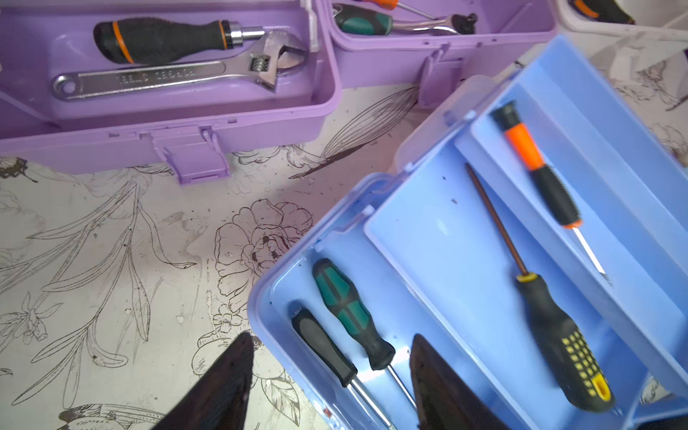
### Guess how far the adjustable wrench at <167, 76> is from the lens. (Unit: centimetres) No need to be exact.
about 25 cm

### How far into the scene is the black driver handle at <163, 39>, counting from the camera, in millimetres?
about 232 mm

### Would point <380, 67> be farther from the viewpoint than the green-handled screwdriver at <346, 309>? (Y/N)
Y

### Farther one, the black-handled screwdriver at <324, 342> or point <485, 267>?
the black-handled screwdriver at <324, 342>

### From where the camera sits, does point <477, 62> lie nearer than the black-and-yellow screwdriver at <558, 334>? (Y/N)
N

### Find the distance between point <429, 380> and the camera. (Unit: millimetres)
about 77 mm

